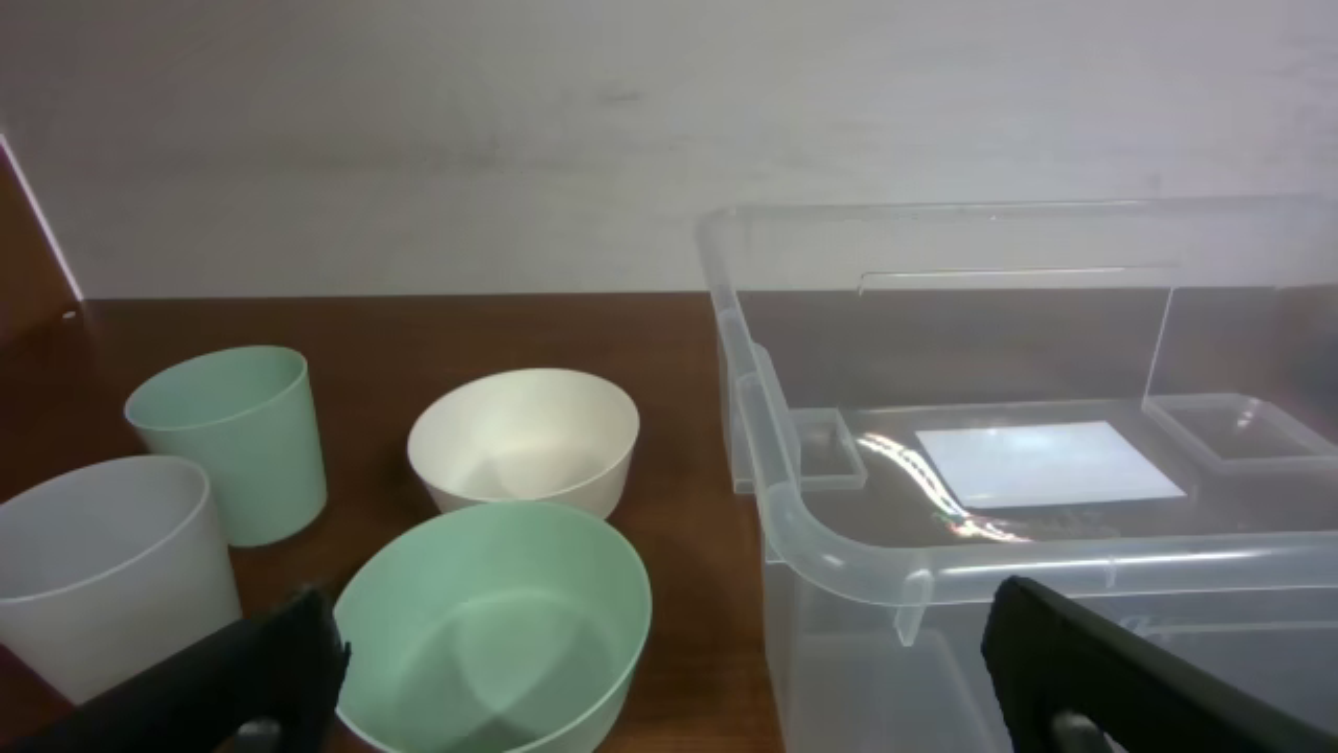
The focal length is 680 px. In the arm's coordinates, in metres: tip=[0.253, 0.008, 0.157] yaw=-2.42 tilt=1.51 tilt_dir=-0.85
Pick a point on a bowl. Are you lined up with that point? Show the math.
Bowl: pixel (527, 438)
Going straight down, the gripper lands: below the image
Error right in the image ≈ -0.086 m
Error up in the image ≈ 0.267 m
Image right, in the arm's axes = (cos(yaw), sin(yaw)) = (cos(-2.42), sin(-2.42)) = (-0.751, -0.661)
Image up, in the arm's axes = (-sin(yaw), cos(yaw)) = (0.661, -0.751)
Move = error right × image right + error up × image up = -0.086 × (-0.751, -0.661) + 0.267 × (0.661, -0.751) = (0.241, -0.144) m
New position = tip + move = (0.253, 0.008) + (0.241, -0.144) = (0.494, -0.136) m
Distance to move = √(0.241² + (-0.144)²) = 0.281 m
Lined up (within 0.02 m)? 0.281 ≥ 0.02, so no
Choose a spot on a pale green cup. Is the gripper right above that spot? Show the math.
Pale green cup: pixel (258, 457)
Going straight down, the gripper lands: below the image
Error right in the image ≈ -0.196 m
Error up in the image ≈ 0.191 m
Image right, in the arm's axes = (cos(yaw), sin(yaw)) = (cos(-2.42), sin(-2.42)) = (-0.751, -0.661)
Image up, in the arm's axes = (-sin(yaw), cos(yaw)) = (0.661, -0.751)
Move = error right × image right + error up × image up = -0.196 × (-0.751, -0.661) + 0.191 × (0.661, -0.751) = (0.273, -0.014) m
New position = tip + move = (0.253, 0.008) + (0.273, -0.014) = (0.526, -0.006) m
Distance to move = √(0.273² + (-0.014)²) = 0.273 m
Lined up (within 0.02 m)? 0.273 ≥ 0.02, so no
